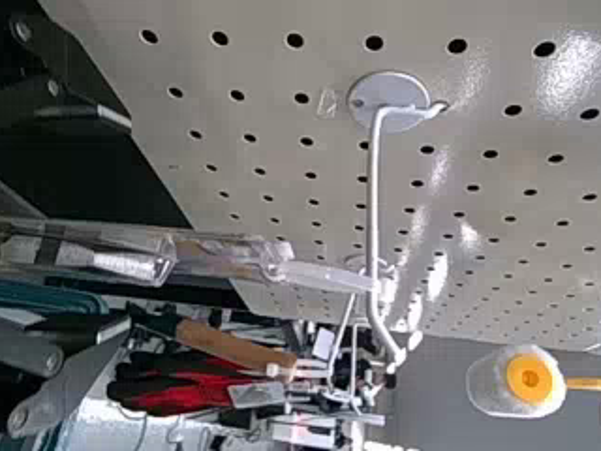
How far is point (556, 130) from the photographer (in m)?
0.170

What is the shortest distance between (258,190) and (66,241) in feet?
0.410

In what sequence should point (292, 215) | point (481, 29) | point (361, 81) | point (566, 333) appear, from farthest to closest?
point (566, 333) > point (292, 215) > point (361, 81) > point (481, 29)

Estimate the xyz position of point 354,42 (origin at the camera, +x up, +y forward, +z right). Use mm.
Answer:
(67, 147, 20)

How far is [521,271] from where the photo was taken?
0.300 m

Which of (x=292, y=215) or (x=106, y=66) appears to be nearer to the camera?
(x=106, y=66)

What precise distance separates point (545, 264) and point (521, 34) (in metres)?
0.200

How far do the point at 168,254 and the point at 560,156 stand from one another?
0.176m

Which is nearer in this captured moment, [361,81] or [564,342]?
[361,81]

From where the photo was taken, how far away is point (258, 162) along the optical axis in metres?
0.225

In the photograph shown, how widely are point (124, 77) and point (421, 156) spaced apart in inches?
5.64

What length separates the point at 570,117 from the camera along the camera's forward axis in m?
0.162

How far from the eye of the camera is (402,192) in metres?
0.230

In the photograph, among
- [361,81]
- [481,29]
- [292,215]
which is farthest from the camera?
[292,215]

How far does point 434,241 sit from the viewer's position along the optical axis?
0.277 m

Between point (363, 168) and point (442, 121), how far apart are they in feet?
0.166

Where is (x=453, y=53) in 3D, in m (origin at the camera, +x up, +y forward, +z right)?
(0.062, 0.145, 0.055)

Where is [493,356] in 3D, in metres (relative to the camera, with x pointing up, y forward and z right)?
(-0.084, 0.259, 0.124)

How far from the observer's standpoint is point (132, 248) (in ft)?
0.475

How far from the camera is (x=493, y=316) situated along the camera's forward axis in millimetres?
406

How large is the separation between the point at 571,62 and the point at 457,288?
0.790 feet

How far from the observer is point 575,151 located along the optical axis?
17.9 centimetres
